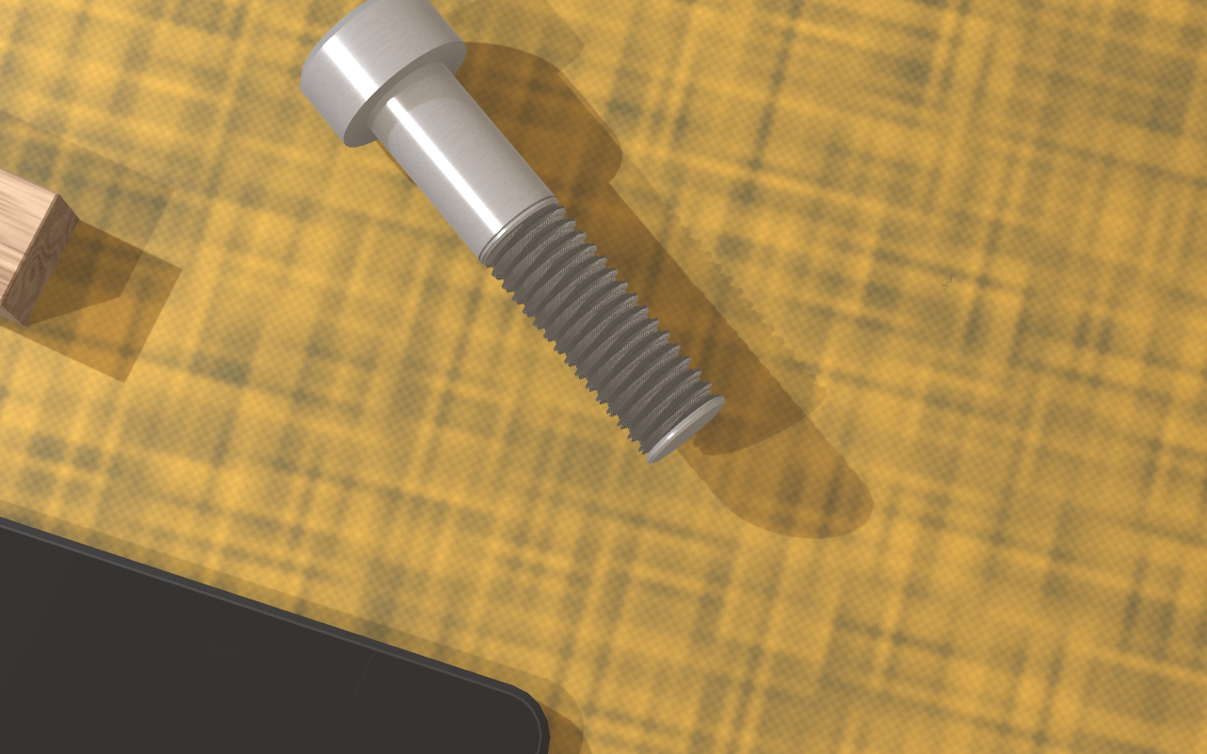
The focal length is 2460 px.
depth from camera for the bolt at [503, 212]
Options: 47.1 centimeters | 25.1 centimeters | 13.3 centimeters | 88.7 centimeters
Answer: 47.1 centimeters
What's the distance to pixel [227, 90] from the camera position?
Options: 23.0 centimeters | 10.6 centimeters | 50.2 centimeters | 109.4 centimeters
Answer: 50.2 centimeters
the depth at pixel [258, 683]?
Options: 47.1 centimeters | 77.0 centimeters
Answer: 47.1 centimeters
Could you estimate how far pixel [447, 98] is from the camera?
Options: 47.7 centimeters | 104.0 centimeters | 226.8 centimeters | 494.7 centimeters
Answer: 47.7 centimeters
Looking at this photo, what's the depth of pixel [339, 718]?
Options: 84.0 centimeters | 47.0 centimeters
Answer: 47.0 centimeters
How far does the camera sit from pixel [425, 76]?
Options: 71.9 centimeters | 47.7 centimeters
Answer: 47.7 centimeters
